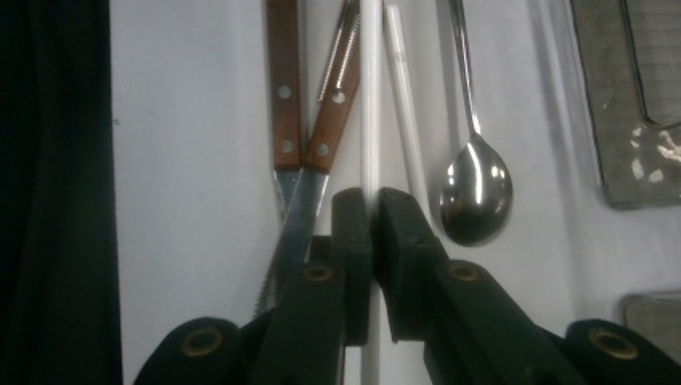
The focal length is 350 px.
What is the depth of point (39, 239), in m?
0.180
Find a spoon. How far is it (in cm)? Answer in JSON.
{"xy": [476, 196], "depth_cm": 17.0}
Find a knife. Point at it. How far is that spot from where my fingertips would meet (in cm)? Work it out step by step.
Where the fingertips would meet: at (367, 212), depth ≈ 11.2 cm
Knife: at (344, 74), depth ≈ 16.9 cm
Ahead = object depth - fingertip depth = 16.9 - 11.2 = 5.7 cm
Right of the fingertips ≈ -0.7 cm
Down from the fingertips ≈ -6.4 cm
Straight-line distance = √(ahead² + right² + down²) = √(5.7² + (-0.7)² + (-6.4)²) = 8.6 cm
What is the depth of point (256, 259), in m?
0.165
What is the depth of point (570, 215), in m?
0.183
